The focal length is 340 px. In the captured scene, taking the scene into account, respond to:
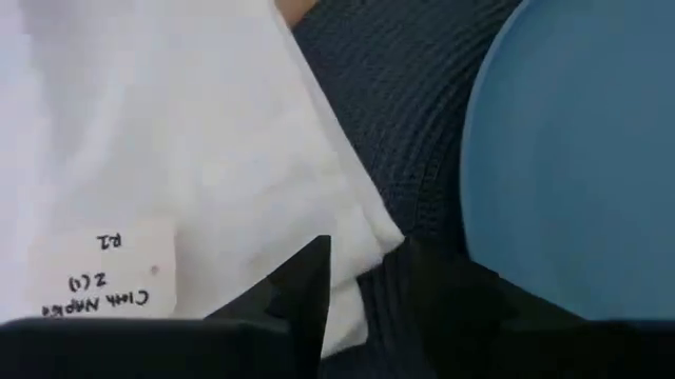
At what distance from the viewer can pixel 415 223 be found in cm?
13.9

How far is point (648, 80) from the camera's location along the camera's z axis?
0.491ft

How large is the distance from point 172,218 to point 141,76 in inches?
3.07

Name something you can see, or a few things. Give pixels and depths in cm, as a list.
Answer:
- small handwritten label [100, 275]: 12.1 cm

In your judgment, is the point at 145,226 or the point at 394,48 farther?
the point at 394,48

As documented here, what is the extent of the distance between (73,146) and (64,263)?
0.061m

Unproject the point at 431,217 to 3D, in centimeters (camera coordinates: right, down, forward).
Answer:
(3.7, 1.0, 14.0)

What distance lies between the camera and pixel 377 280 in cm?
13.2

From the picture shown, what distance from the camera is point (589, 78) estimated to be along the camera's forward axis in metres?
0.151

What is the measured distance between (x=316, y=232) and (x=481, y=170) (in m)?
0.069

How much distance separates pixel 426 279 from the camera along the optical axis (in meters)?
0.087

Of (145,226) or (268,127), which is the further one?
(268,127)

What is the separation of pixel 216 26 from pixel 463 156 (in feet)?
0.453

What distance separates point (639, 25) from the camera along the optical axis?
0.156 m

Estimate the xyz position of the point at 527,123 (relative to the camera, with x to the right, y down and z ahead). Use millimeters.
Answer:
(80, -29, 144)

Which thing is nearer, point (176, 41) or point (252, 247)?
point (252, 247)

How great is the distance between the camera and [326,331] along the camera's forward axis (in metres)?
0.125

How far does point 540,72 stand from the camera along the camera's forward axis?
0.149 meters
